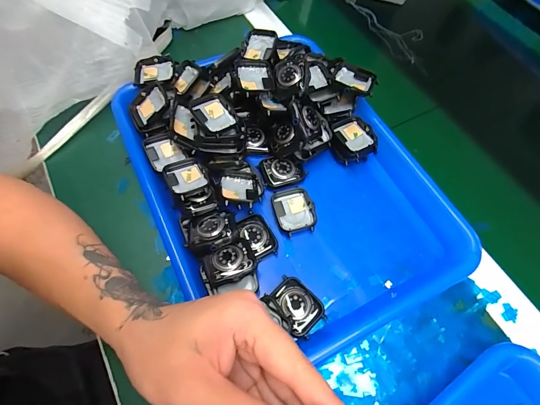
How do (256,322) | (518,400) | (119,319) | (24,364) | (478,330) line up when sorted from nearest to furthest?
1. (256,322)
2. (119,319)
3. (518,400)
4. (478,330)
5. (24,364)

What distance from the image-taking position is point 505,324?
0.279 meters

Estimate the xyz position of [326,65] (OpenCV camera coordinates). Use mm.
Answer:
(62, -152, 355)

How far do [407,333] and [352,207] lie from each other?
12.3cm

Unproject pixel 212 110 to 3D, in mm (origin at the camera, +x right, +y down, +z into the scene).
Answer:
(-57, -92, 319)

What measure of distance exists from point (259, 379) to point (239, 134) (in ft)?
0.703

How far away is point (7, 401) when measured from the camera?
30.5 centimetres

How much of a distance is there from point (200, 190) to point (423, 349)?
0.768 ft

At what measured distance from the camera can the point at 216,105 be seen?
32.2 centimetres

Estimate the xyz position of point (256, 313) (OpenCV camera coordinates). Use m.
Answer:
(-0.007, 0.059, 0.170)

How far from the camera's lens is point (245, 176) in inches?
12.74

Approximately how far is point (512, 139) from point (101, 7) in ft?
3.662

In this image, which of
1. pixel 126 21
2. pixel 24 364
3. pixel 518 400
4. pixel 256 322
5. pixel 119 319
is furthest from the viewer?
pixel 24 364

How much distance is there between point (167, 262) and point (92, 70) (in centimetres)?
21.2

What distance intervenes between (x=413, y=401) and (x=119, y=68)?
1.347ft

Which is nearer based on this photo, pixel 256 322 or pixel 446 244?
pixel 256 322

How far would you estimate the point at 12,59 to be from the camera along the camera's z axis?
341 mm

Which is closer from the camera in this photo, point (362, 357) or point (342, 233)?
point (362, 357)

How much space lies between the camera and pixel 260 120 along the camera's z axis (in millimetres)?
341

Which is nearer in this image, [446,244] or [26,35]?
[446,244]

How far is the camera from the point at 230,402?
0.515ft

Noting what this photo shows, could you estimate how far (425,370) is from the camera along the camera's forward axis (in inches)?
10.23

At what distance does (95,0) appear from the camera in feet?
1.014
